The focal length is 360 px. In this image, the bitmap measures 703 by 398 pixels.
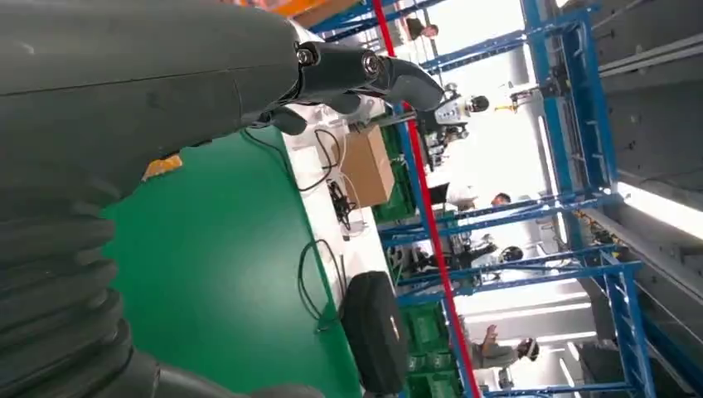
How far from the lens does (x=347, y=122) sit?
1.06m
